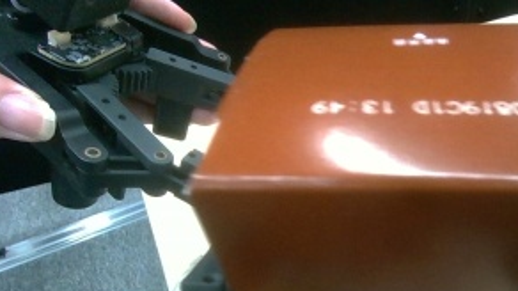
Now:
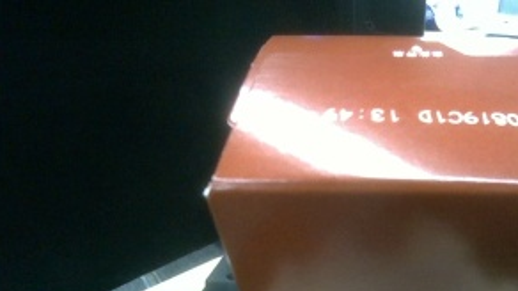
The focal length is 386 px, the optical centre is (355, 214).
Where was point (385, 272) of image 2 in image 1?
moved
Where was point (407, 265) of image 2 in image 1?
moved
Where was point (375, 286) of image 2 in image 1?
moved
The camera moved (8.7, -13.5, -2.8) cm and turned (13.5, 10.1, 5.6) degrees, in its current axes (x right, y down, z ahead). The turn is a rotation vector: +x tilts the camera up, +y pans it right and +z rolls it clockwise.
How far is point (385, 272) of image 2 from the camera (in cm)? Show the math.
In image 1: it moved, so can't triangulate
Depth by eye ~ 5.7 cm
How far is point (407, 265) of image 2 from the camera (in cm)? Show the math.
In image 1: it moved, so can't triangulate
Depth by eye ~ 5.6 cm
